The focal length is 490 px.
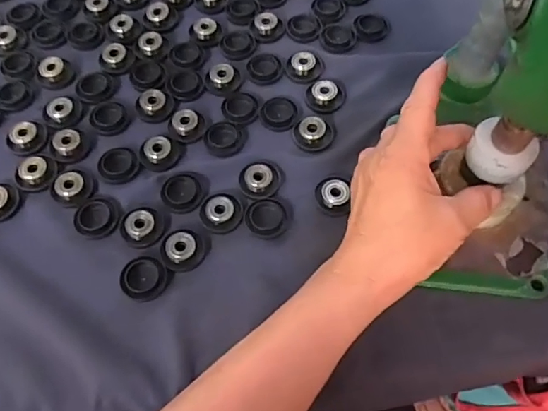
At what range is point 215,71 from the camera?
432mm

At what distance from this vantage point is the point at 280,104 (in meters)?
0.423

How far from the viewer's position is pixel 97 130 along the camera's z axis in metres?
0.412

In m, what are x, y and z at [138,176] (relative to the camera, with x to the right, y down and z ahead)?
(-0.110, -0.023, 0.397)

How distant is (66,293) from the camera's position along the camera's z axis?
1.143 feet

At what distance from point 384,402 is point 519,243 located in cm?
14.5

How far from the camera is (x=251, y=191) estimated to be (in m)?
0.388

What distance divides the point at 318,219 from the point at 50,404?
0.733 ft

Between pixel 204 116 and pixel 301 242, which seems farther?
pixel 204 116

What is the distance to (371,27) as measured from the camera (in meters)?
0.462

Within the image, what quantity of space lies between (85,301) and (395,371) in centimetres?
22.4

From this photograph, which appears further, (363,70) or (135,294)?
(363,70)

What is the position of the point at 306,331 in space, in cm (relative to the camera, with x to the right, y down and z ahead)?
(1.8, 6.9, 26.7)

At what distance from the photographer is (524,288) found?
13.53 inches

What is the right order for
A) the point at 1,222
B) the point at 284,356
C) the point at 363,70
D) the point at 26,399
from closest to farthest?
the point at 284,356 → the point at 26,399 → the point at 1,222 → the point at 363,70

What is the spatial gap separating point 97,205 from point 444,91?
29.1 centimetres

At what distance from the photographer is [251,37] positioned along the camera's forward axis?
0.461 metres

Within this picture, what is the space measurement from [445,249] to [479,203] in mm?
41

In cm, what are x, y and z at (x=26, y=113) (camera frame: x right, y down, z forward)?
(-21.4, -8.0, 42.3)

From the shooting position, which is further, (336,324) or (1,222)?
(1,222)

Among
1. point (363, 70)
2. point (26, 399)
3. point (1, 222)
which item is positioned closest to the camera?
point (26, 399)

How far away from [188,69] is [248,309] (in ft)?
0.752

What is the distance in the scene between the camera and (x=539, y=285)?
34.4 cm
